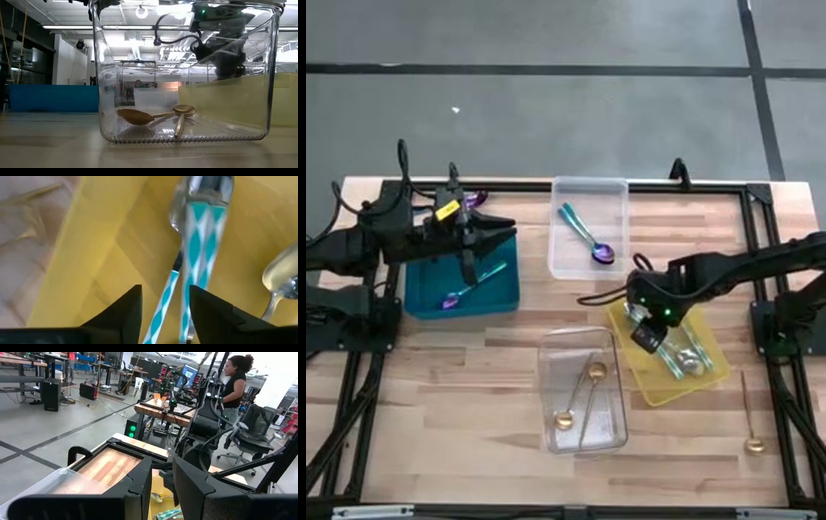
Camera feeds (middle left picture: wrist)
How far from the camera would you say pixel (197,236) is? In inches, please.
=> 4.9 inches
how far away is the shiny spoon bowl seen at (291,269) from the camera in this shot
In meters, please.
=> 0.116 meters
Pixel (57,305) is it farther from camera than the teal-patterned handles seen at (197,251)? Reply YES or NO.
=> YES
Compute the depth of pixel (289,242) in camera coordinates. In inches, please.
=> 5.0 inches
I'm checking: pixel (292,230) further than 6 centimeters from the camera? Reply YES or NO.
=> YES
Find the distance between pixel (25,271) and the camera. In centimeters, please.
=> 19.6 centimeters
